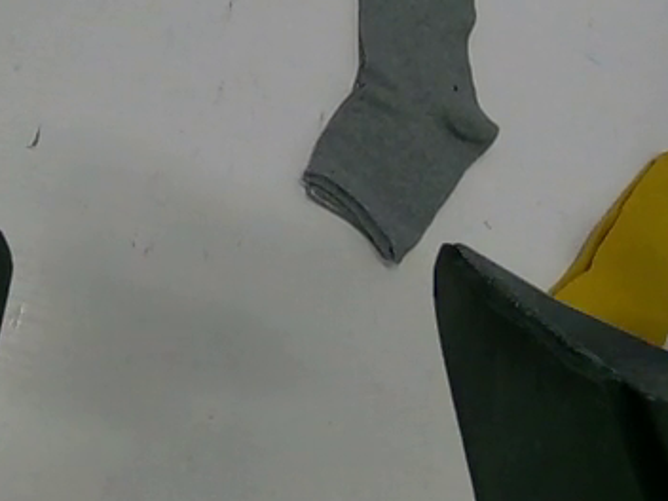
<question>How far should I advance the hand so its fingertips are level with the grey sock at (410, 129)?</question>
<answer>229 millimeters</answer>
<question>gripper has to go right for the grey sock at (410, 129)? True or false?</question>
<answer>true</answer>
